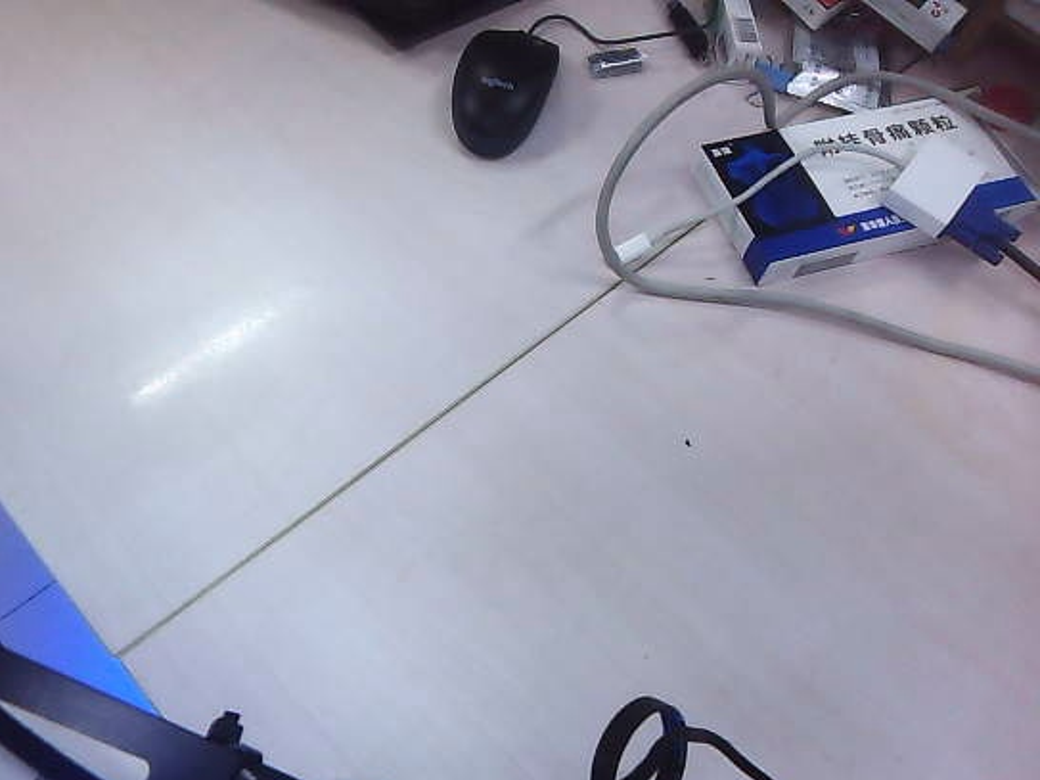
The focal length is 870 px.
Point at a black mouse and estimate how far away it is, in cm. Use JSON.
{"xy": [506, 68], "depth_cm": 55.0}
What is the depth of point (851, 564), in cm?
44.2
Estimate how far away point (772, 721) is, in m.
0.40
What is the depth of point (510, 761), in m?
0.39
